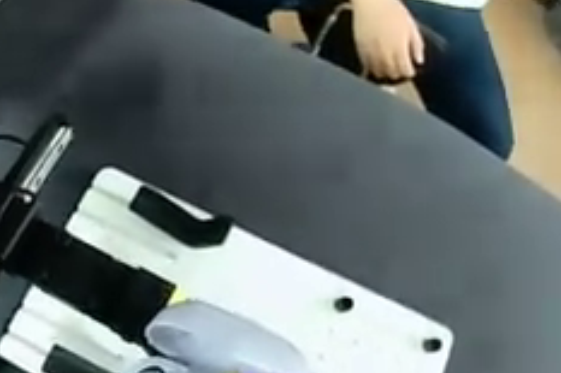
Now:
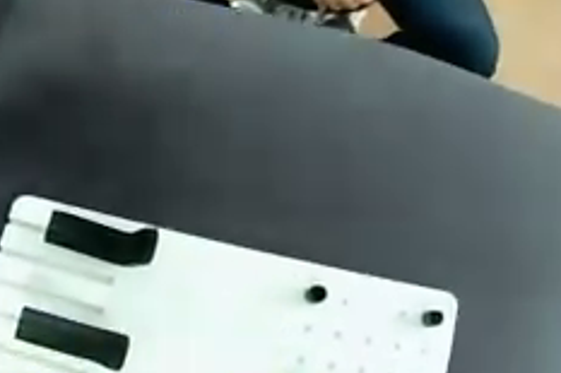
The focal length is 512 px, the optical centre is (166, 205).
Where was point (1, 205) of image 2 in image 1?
[86, 172]
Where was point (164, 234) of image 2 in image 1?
[233, 226]
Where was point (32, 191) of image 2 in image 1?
[117, 165]
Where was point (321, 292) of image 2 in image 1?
[348, 303]
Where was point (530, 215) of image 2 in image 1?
[524, 280]
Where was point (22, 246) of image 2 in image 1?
[99, 211]
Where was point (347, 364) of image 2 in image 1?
[358, 368]
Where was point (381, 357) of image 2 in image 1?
[386, 368]
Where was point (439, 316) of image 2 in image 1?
[438, 344]
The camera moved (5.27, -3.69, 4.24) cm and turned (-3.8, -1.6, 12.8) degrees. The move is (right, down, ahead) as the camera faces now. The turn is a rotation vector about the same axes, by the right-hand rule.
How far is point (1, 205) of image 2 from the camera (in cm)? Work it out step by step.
Same point in image 1: (86, 172)
Lens distortion: too large to triangulate
Estimated depth ≈ 33.4 cm
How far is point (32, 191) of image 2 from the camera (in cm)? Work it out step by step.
Same point in image 1: (117, 165)
Lens distortion: small
Corrected for the turn = (117, 165) rotated by (3.8, 1.6, -12.8) degrees = (120, 141)
Shift in x = 120 - 32 = 88 px
Pixels from centre = 120 - 166 = -46 px
Depth = (focal length * move right - pixels from centre * move ahead) / shift = (512 * 5.27 - (-46) * 4.24) / 88 = (2698.24 - (-195.04)) / 88 = 2893.28 / 88 = 32.9 cm
